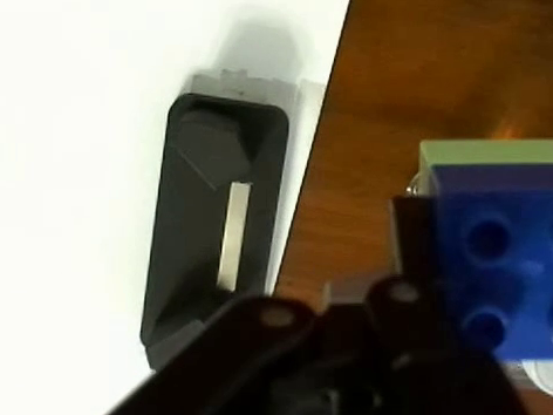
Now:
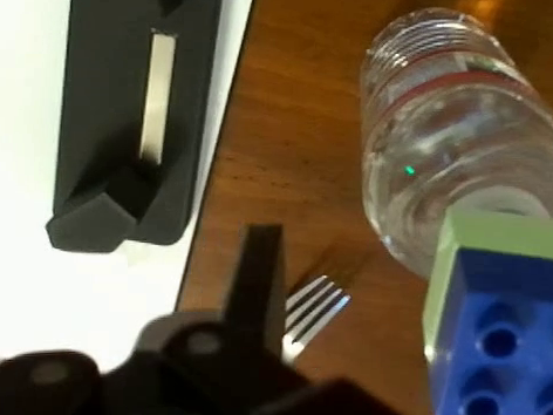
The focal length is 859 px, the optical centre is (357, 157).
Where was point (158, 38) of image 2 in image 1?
[235, 185]
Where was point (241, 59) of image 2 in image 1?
[301, 198]
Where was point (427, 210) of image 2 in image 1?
hidden
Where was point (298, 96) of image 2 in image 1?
[347, 228]
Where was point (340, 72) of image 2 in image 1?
[383, 206]
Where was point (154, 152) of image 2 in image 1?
[228, 282]
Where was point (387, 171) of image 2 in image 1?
hidden
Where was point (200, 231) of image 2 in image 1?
hidden
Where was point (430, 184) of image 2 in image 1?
hidden
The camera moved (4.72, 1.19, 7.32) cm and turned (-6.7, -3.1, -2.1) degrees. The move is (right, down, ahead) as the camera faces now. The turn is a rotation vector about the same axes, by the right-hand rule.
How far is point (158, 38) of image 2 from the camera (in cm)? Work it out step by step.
Match in image 1: (235, 185)
Lens distortion: small
Without the rotation = (235, 185) rotated by (6.7, 3.1, 2.1) degrees = (283, 81)
Disparity in x = 283 - 158 = 125 px
Pixels from centre = 283 - 357 = -74 px
Depth = (focal length · move right - pixels from centre · move ahead) / disparity = (859 · 4.72 - (-74) · 7.32) / 125 = (4054.48 - (-541.68)) / 125 = 4596.16 / 125 = 36.8 cm
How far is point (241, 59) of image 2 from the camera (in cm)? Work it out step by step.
Match in image 1: (301, 198)
Lens distortion: small
Without the rotation = (301, 198) rotated by (6.7, 3.1, 2.1) degrees = (348, 96)
Disparity in x = 348 - 241 = 107 px
Pixels from centre = 348 - 357 = -9 px
Depth = (focal length · move right - pixels from centre · move ahead) / disparity = (859 · 4.72 - (-9) · 7.32) / 107 = (4054.48 - (-65.88)) / 107 = 4120.36 / 107 = 38.5 cm
